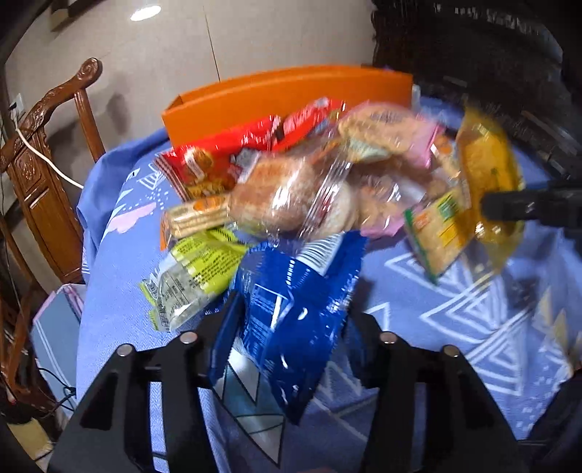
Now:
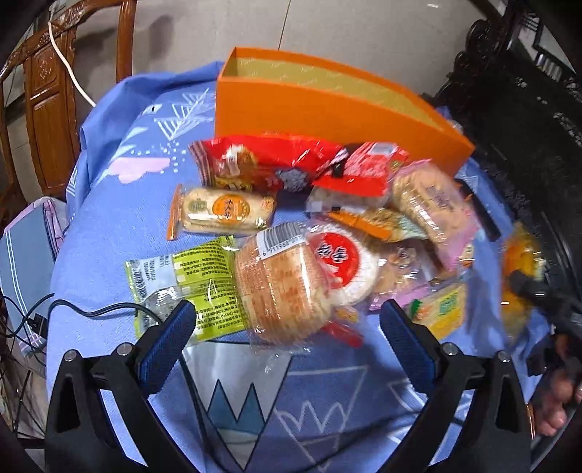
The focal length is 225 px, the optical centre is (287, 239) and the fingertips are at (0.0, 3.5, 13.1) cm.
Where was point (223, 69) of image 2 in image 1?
[166, 107]
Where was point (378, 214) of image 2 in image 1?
[326, 146]
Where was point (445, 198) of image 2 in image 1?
[392, 115]
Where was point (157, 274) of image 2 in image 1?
[161, 266]
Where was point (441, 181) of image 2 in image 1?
[382, 106]
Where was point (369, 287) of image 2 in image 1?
[349, 215]
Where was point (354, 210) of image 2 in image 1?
[302, 153]
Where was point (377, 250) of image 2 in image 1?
[343, 179]
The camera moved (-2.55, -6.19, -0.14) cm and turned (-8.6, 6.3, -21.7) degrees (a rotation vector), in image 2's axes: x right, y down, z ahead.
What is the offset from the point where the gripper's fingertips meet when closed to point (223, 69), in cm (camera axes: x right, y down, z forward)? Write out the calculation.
In image 1: (166, 107)
Lens distortion: too large to triangulate
Depth by eye ~ 15.1 cm
Right of the camera ~ -5.8 cm
Down from the camera ~ -15.1 cm
Offset = (right, down, depth) - fingertips = (-5.8, -15.1, 15.1) - (0.0, 3.5, 13.1) = (-5.8, -18.6, 2.0) cm
Would closing now pinch that exact spot? no
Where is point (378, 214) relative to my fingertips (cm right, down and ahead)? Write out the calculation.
In image 1: (326, 146)
Lens distortion: small
With the camera's turn undone = (326, 146) rotated by (8.6, -6.3, 21.7) degrees = (343, 125)
Parallax in y = 125 - 214 = -89 px
Pixels from centre = 125 - 239 = -114 px
Depth = (focal length * move down - pixels from centre * move ahead) / parallax = (225 * (-6.19) - (-114) * (-0.14)) / (-89) = (-1392.75 - 15.96) / (-89) = -1408.71 / (-89) = 15.8 cm
Right of the camera ~ 6.8 cm
Down from the camera ~ -1.9 cm
Offset = (right, down, depth) - fingertips = (6.8, -1.9, 15.8) - (0.0, 3.5, 13.1) = (6.8, -5.4, 2.7) cm
Would closing now pinch that exact spot? no
